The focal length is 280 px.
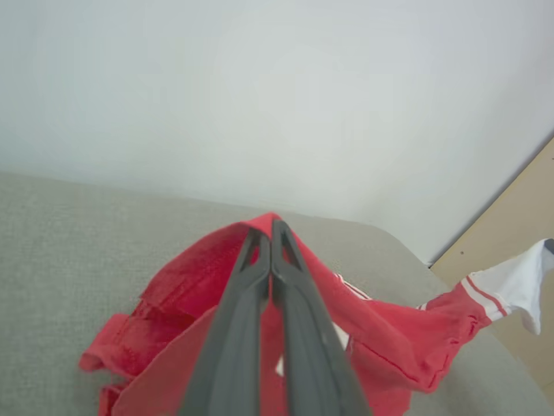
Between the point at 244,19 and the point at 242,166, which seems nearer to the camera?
the point at 244,19

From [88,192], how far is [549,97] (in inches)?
53.74

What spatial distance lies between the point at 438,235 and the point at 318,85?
909 mm

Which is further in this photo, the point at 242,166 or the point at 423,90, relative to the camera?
the point at 423,90

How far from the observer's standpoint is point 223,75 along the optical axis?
493 millimetres

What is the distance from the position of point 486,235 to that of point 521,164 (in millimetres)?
310

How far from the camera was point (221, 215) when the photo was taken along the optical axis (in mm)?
440

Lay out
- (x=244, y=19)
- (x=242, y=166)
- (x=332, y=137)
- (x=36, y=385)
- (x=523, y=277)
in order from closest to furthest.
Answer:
1. (x=36, y=385)
2. (x=523, y=277)
3. (x=244, y=19)
4. (x=242, y=166)
5. (x=332, y=137)

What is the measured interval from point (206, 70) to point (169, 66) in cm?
6.2

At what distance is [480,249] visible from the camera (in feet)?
3.680

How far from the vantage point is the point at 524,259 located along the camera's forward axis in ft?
0.926

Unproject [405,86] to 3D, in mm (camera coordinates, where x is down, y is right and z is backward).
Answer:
(-287, 304, -680)

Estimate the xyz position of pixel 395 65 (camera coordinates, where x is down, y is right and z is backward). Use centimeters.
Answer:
(-31.5, 25.9, -63.1)

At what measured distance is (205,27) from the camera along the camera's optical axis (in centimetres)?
44.1

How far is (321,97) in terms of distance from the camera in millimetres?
604

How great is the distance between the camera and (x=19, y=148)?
1.343 feet

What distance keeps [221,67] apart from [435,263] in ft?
4.186

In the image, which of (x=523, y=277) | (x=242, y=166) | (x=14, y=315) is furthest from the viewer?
(x=242, y=166)

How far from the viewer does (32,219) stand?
0.834ft

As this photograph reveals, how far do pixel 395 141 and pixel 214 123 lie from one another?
493 mm

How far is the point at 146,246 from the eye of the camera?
298 mm

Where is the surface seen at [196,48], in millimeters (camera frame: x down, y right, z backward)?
(-261, -132, -452)

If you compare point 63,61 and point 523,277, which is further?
point 63,61
